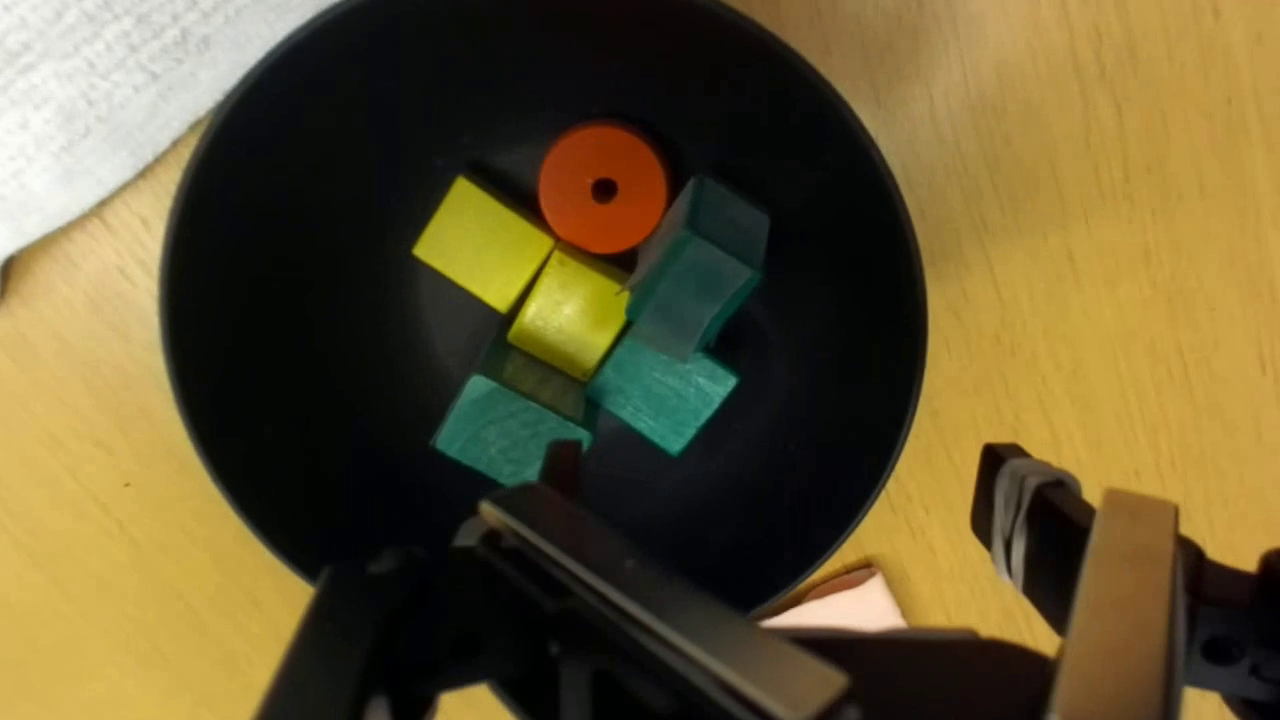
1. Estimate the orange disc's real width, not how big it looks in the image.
35 mm
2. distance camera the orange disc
200 mm
